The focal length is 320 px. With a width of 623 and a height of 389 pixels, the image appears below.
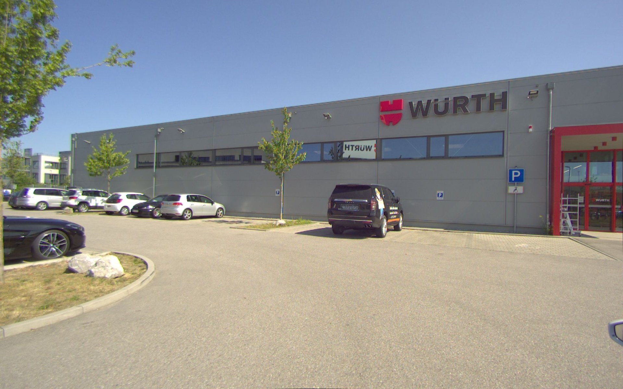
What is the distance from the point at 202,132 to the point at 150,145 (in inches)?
225

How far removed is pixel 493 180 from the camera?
48.5 ft

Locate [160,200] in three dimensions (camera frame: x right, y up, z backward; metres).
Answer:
(-8.75, -0.22, -18.20)

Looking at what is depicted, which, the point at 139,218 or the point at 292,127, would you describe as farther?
the point at 292,127

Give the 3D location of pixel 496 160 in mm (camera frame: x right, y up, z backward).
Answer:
(8433, 1600, -14742)

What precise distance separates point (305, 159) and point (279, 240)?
9912 mm

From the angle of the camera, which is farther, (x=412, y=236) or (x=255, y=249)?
(x=412, y=236)

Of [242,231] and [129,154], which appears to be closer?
[242,231]

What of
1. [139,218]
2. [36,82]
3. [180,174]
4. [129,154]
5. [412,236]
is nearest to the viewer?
[36,82]

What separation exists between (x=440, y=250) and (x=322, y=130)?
11629mm

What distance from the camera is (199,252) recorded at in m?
8.08

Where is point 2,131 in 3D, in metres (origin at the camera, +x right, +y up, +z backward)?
(-4.82, 0.98, -4.95)

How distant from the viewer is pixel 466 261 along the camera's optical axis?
7.47 m

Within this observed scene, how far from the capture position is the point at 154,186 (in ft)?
83.0

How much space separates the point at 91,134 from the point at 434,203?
30.1m

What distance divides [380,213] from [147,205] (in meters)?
14.4

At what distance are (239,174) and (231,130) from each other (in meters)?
3.08

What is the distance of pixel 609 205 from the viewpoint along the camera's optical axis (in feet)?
52.5

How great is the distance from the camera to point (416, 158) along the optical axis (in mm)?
16330

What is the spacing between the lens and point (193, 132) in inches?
925

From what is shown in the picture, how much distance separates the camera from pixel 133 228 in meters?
12.8

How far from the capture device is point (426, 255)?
8048 mm

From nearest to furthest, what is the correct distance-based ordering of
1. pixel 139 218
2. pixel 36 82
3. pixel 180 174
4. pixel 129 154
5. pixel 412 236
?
pixel 36 82
pixel 412 236
pixel 139 218
pixel 180 174
pixel 129 154
